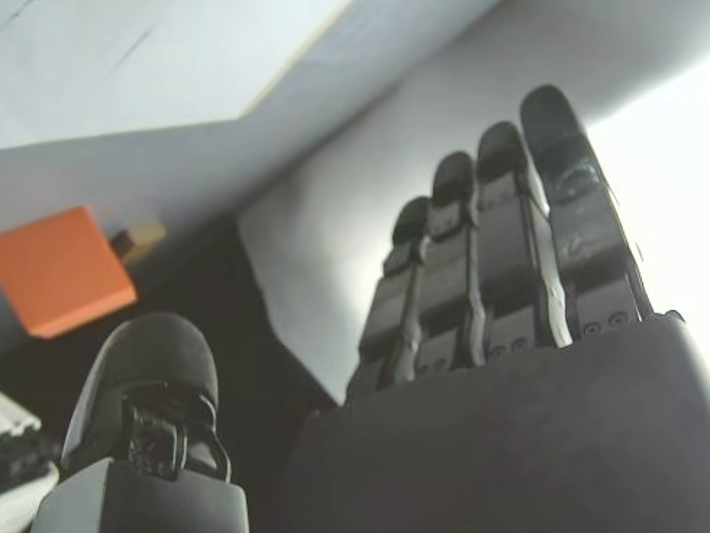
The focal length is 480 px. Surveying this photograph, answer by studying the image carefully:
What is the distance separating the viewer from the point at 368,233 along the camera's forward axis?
44.1 centimetres

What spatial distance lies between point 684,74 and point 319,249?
0.33m

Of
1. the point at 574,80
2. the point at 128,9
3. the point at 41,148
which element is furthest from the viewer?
the point at 574,80

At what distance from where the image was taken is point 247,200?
50.7 centimetres

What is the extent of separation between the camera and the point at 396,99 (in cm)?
38.4

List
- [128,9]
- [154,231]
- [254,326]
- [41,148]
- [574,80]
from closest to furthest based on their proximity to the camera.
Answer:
1. [128,9]
2. [41,148]
3. [574,80]
4. [154,231]
5. [254,326]

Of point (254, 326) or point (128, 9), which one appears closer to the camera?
point (128, 9)

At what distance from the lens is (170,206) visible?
39.8cm

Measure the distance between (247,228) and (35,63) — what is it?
38.7 cm

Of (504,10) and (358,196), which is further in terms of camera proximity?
(358,196)

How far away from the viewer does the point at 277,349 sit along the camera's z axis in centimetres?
58.0

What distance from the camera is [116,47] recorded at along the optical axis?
175 mm

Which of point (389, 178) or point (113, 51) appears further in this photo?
point (389, 178)

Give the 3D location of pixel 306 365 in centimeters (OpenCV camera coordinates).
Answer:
(-5.6, 11.7, 56.3)

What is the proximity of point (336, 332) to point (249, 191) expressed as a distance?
166mm

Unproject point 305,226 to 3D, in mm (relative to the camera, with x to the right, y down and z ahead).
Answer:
(-49, -40, 493)

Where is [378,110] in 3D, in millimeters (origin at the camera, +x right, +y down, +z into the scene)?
(20, -126, 396)

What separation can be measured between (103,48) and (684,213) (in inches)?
12.42

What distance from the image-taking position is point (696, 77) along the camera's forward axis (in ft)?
0.86

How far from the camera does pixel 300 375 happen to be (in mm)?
569

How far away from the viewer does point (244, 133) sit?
0.32m

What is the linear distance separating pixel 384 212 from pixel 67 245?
0.23m

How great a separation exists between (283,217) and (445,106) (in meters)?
0.22
